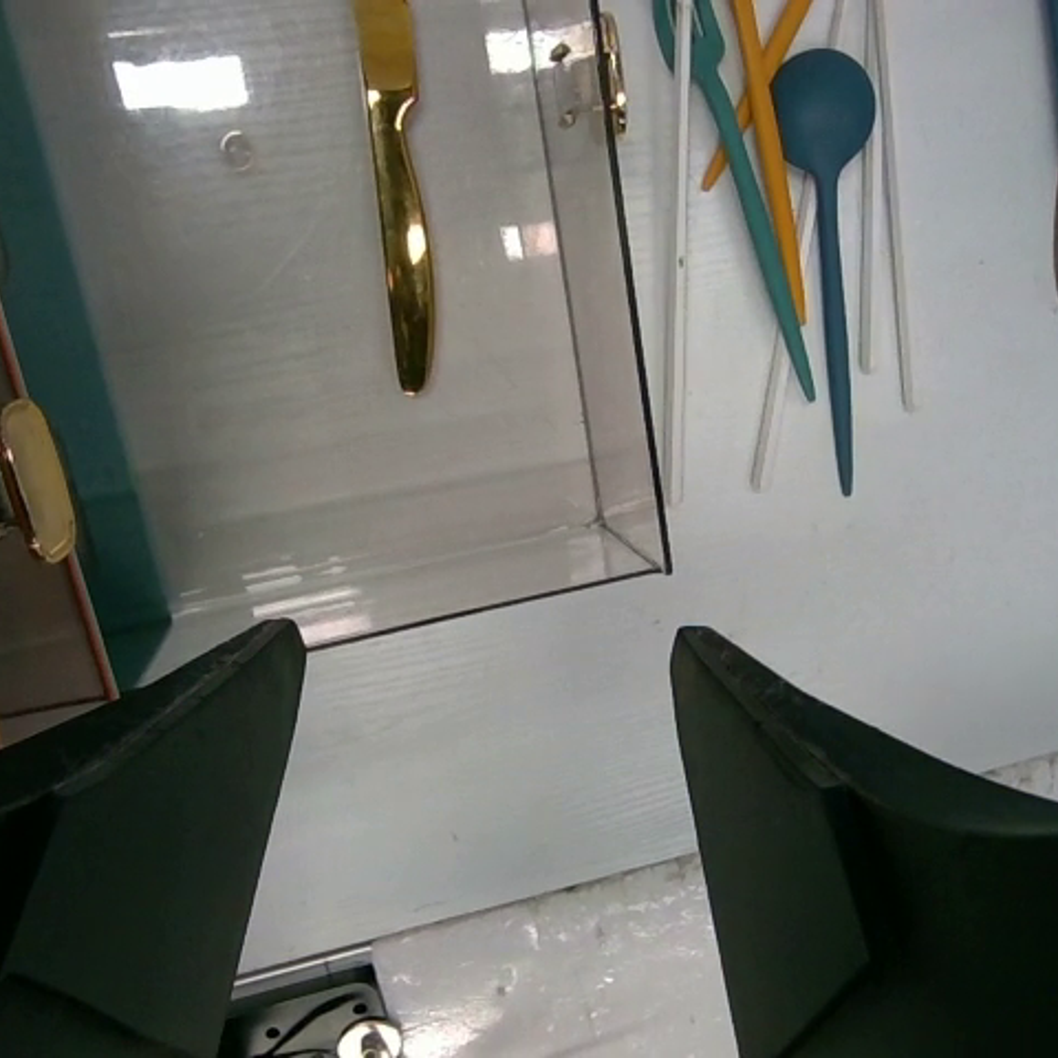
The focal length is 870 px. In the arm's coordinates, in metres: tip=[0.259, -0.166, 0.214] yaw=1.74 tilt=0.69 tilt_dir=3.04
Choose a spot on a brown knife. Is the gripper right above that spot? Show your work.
Brown knife: pixel (402, 276)
Going straight down, the gripper lands at: (399, 474)
Gap right in the image ≈ 0.003 m
Gap up in the image ≈ 0.075 m
Image right, in the arm's axes = (cos(yaw), sin(yaw)) = (cos(1.74), sin(1.74)) = (-0.168, 0.986)
Image up, in the arm's axes = (-sin(yaw), cos(yaw)) = (-0.986, -0.168)
Move = gap right × image right + gap up × image up = 0.003 × (-0.168, 0.986) + 0.075 × (-0.986, -0.168) = (-0.074, -0.010) m
Target = tip + move = (0.259, -0.166) + (-0.074, -0.010) = (0.185, -0.176) m
Length of the move = √((-0.074)² + (-0.010)²) = 0.075 m
Lined up (within 0.02 m)? 0.075 ≥ 0.02, so no
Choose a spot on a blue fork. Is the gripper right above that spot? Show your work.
Blue fork: pixel (710, 45)
Going straight down, the gripper lands at: (399, 474)
Gap right in the image ≈ 0.117 m
Gap up in the image ≈ 0.158 m
Image right, in the arm's axes = (cos(yaw), sin(yaw)) = (cos(1.74), sin(1.74)) = (-0.168, 0.986)
Image up, in the arm's axes = (-sin(yaw), cos(yaw)) = (-0.986, -0.168)
Move = gap right × image right + gap up × image up = 0.117 × (-0.168, 0.986) + 0.158 × (-0.986, -0.168) = (-0.175, 0.089) m
Target = tip + move = (0.259, -0.166) + (-0.175, 0.089) = (0.084, -0.077) m
Length of the move = √((-0.175)² + 0.089²) = 0.196 m
Lined up (within 0.02 m)? 0.196 ≥ 0.02, so no
